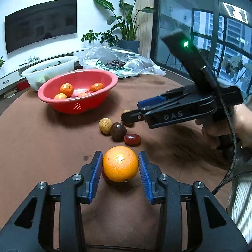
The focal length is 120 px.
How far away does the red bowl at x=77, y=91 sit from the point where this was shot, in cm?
31.4

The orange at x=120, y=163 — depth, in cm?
10.9

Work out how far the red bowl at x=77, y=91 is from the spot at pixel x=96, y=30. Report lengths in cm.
245.4

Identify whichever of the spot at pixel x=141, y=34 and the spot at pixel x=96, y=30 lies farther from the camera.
spot at pixel x=141, y=34

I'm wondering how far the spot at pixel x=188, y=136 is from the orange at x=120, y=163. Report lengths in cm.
15.9

